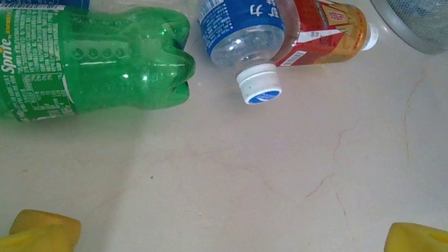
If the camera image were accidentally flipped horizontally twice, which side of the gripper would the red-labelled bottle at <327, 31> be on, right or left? right
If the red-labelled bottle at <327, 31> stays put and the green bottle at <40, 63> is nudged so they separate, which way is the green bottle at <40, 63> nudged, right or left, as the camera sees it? left
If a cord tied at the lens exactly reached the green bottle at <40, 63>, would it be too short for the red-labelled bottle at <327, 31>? yes
